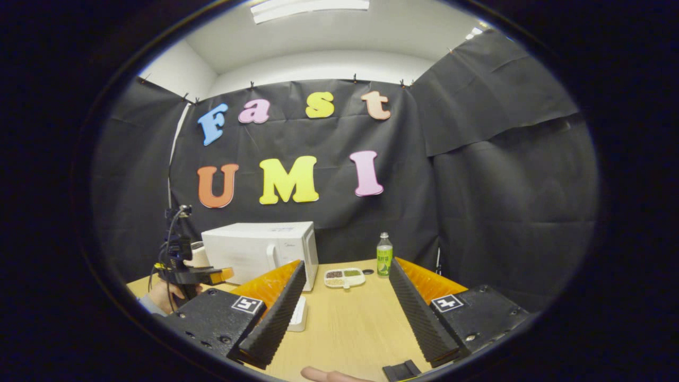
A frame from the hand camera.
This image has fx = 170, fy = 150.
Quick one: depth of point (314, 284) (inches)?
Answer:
approx. 23.1 in
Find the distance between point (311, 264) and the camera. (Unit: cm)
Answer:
approx. 60.7 cm
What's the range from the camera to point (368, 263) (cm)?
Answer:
approx. 79.8 cm
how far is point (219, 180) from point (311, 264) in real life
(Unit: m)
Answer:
approx. 0.819 m
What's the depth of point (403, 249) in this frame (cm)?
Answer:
approx. 95.2 cm
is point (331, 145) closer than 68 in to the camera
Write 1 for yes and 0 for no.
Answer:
1
